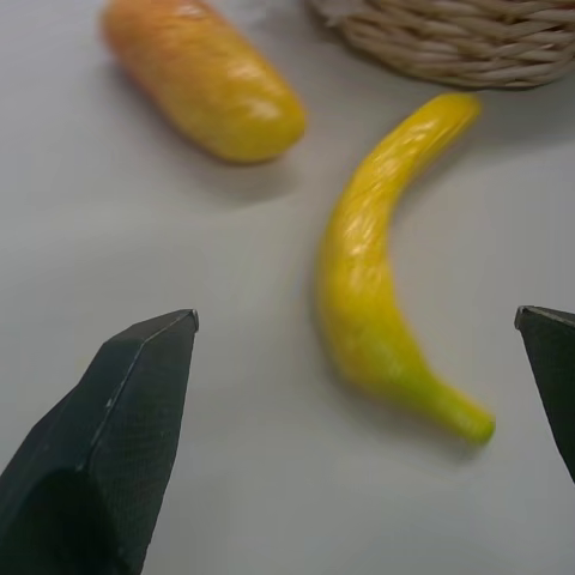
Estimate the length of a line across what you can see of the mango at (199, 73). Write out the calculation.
True size ≈ 4.8 cm
Endpoints: (160, 110), (241, 35)
Apparent size = √((241 − 160)² + (110 − 35)²) = 110 px
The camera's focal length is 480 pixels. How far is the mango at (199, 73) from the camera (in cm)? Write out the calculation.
Distance = focal length × true size ÷ apparent size = 480 × 4.8 ÷ 110 = 20.9 cm
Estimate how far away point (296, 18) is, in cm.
25.2
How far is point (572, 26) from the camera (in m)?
0.21
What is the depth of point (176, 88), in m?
0.20
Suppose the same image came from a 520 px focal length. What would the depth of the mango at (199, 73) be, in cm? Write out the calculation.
Distance = focal length × true size ÷ apparent size = 520 × 4.8 ÷ 110 = 22.7 cm
